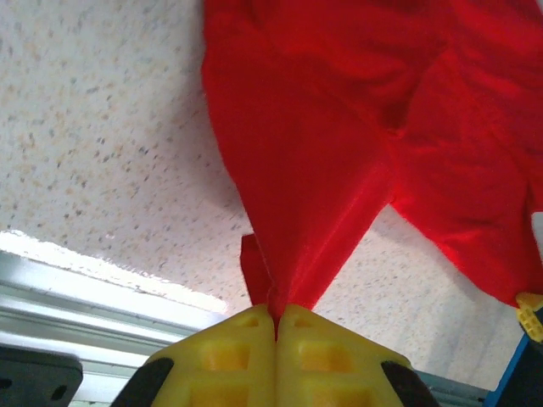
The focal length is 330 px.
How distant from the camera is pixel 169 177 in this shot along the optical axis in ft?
0.72

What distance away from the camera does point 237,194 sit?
0.25 m

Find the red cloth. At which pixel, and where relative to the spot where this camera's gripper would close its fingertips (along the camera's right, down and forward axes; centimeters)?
[331, 153], offset (4.1, -7.0, 14.2)

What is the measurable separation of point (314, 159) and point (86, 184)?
0.467 ft

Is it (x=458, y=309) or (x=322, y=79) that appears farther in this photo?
(x=458, y=309)

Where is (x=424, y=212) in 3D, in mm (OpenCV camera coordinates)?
(164, 10, 352)

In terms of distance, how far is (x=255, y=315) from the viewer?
8.2 cm

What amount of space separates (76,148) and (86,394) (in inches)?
6.65

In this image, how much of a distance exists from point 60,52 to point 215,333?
0.583 feet

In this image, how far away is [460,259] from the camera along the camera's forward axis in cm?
41.2

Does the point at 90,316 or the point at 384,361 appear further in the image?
the point at 90,316

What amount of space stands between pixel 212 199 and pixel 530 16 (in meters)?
0.40

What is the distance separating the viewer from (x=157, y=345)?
0.25m

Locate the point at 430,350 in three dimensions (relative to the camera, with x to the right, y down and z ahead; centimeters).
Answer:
(22.6, 20.9, 46.4)

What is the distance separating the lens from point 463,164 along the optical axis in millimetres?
370

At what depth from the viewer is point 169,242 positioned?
229mm

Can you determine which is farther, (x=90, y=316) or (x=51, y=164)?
(x=90, y=316)

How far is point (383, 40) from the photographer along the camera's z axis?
26.6 cm
